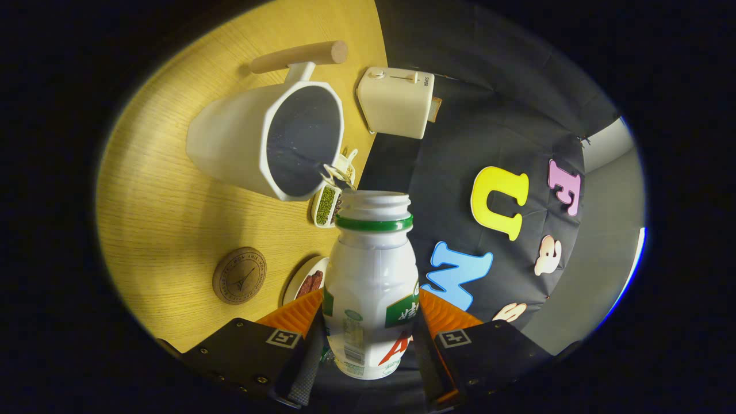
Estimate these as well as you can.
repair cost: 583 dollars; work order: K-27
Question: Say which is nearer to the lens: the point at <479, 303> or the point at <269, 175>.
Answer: The point at <269, 175>

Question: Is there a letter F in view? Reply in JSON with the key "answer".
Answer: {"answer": "yes"}

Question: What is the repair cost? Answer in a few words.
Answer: 583 dollars

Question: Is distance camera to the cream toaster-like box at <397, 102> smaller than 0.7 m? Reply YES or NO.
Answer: YES

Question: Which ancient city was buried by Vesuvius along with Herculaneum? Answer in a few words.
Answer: Pompeii

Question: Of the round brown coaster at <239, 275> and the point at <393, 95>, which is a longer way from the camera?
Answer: The point at <393, 95>

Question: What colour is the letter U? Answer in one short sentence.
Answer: The letter U is yellow.

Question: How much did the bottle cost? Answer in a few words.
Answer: Can't tell from the photo.

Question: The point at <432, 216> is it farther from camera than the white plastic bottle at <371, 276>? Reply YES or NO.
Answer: YES

